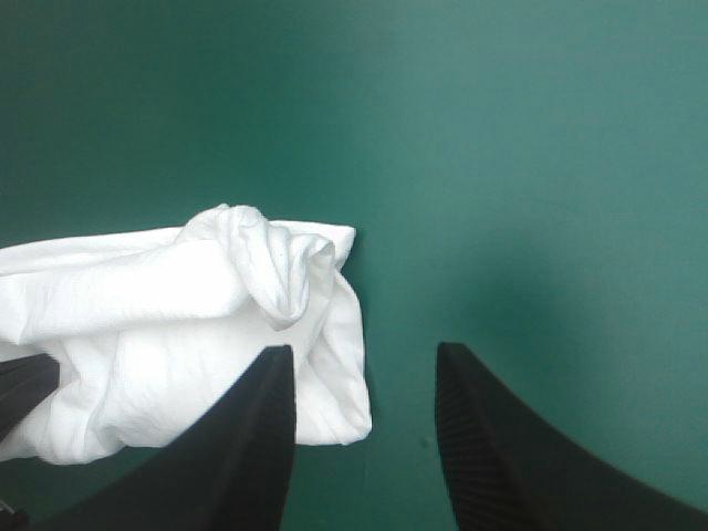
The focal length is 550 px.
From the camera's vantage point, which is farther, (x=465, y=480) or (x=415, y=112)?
(x=415, y=112)

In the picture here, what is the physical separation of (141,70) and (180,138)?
52mm

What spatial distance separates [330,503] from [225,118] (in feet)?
0.72

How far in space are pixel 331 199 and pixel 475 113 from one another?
0.09m

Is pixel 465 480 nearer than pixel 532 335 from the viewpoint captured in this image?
Yes

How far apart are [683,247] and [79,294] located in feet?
1.05

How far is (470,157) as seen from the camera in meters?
0.28

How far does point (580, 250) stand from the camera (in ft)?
0.85

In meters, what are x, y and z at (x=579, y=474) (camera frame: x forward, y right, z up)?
(0.071, 0.029, -0.030)

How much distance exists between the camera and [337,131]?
29.7 cm

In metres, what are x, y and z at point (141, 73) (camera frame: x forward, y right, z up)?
(0.333, -0.128, 0.101)

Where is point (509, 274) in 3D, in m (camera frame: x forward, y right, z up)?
(0.268, 0.076, -0.017)

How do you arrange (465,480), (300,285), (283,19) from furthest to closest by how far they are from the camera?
(283,19) → (300,285) → (465,480)

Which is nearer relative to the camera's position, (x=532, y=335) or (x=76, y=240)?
(x=532, y=335)

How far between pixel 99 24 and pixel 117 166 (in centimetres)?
9.1

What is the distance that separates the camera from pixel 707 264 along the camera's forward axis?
244 millimetres

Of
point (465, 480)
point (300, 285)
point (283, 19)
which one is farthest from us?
point (283, 19)

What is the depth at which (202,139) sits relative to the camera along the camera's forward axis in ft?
1.05

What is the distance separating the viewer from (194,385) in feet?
0.99

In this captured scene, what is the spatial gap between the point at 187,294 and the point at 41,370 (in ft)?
0.33

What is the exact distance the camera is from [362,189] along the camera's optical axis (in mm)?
291

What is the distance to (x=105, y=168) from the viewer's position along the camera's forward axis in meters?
0.34

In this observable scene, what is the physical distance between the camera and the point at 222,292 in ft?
0.99
